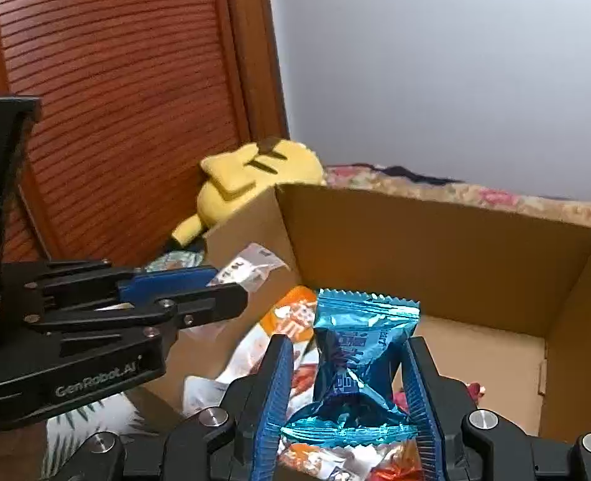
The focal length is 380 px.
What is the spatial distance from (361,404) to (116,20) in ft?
3.143

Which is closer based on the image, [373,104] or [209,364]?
[209,364]

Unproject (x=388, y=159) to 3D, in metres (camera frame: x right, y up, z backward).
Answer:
(0.509, 0.453, -2.056)

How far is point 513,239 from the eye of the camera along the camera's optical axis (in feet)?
0.886

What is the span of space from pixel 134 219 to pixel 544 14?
1.785 m

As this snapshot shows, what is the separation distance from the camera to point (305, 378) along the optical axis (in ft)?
0.973

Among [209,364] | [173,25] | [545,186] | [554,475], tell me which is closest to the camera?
[554,475]

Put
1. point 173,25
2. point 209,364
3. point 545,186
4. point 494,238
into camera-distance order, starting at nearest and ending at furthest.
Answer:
point 494,238
point 209,364
point 173,25
point 545,186

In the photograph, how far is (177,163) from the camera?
0.995 metres

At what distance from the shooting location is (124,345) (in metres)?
0.125

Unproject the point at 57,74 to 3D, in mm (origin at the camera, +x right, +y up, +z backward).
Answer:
(-522, 349, -650)

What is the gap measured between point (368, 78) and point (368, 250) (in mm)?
1762

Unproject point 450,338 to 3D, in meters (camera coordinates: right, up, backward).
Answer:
(0.141, -0.091, -0.322)

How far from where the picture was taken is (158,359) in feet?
0.446

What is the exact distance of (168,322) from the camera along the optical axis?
6.13 inches

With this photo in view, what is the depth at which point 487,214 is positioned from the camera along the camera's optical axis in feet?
0.900

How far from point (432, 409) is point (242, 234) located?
27.7cm

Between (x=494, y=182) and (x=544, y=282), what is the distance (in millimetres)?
1753

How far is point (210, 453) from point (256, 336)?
0.896ft

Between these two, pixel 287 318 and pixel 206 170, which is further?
pixel 206 170

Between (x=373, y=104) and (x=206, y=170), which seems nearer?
(x=206, y=170)

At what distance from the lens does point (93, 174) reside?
2.585ft

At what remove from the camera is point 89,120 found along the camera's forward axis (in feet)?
2.459
